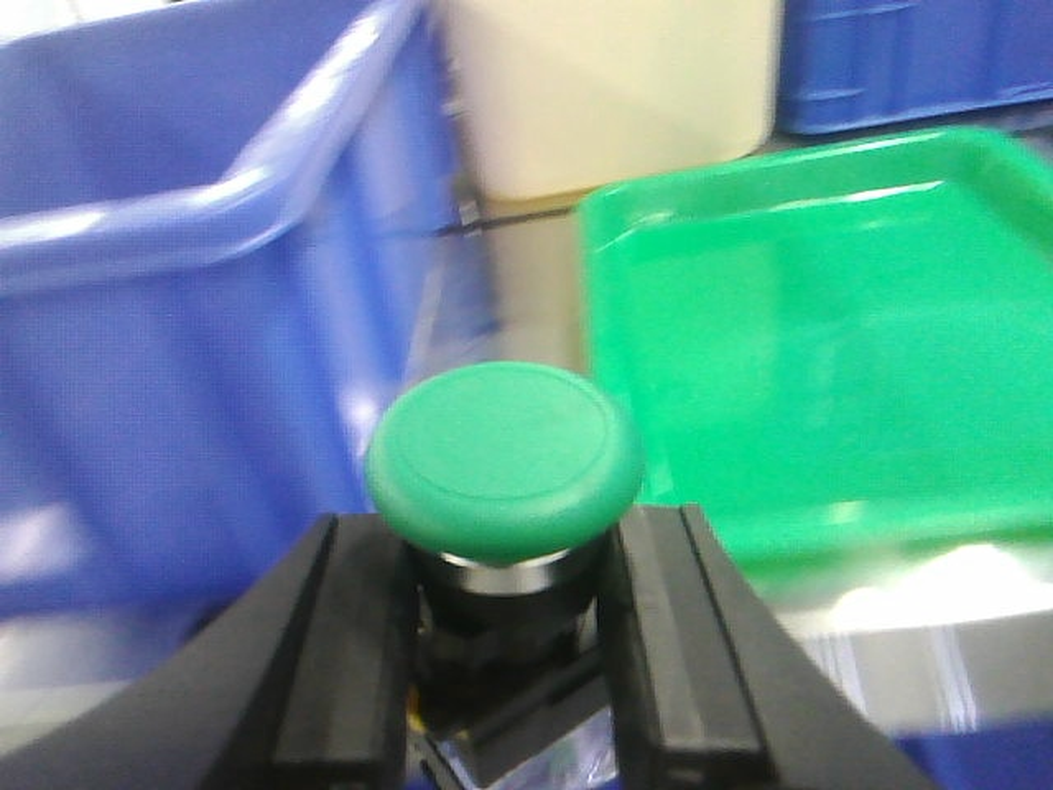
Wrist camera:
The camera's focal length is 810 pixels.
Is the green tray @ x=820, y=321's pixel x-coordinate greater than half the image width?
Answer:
yes
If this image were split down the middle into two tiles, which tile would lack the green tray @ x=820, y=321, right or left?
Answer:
left
